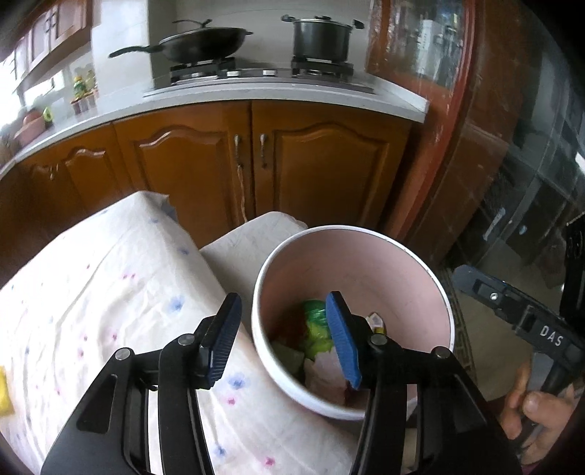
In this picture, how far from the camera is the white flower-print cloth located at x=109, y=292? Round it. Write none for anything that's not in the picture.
19 cm
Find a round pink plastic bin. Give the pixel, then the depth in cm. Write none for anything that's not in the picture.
x=365, y=255, 26 cm
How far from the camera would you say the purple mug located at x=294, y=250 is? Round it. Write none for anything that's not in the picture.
none
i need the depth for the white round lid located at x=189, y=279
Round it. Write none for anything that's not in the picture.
none
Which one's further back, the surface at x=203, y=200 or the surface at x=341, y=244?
The surface at x=203, y=200
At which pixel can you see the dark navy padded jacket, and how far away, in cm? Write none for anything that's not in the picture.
none
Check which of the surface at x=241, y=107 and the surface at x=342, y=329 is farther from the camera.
The surface at x=241, y=107
